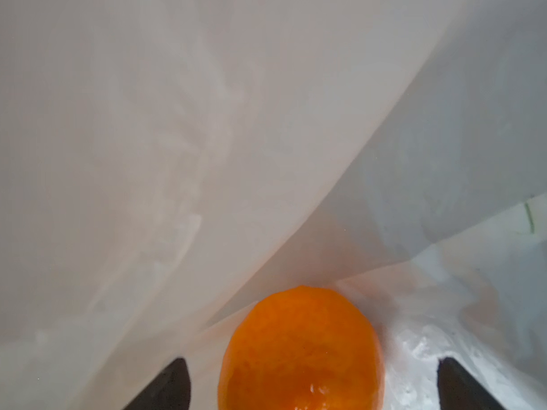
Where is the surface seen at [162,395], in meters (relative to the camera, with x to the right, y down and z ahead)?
(-0.028, 0.047, 0.084)

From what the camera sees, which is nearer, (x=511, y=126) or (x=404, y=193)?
(x=511, y=126)

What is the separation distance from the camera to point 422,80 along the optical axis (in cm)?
10.2

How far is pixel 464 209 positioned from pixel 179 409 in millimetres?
109

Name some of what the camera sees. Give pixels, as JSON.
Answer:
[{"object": "plastic bag", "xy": [135, 119]}]

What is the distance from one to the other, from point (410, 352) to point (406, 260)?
36mm

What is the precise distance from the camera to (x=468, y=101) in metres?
0.09

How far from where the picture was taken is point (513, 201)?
8.8 centimetres

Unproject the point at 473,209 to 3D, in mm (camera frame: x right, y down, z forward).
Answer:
(70, 1, 96)

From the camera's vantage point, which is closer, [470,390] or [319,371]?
[470,390]

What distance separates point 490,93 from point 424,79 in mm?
22

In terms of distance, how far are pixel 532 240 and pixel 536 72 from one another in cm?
4.9

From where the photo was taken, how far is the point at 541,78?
0.08 meters

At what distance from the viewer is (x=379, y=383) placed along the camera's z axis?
0.10 meters

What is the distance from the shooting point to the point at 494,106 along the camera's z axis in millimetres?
89

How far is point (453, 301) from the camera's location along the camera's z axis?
4.09 inches

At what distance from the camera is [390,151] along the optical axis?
11.3cm

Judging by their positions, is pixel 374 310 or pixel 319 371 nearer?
pixel 319 371
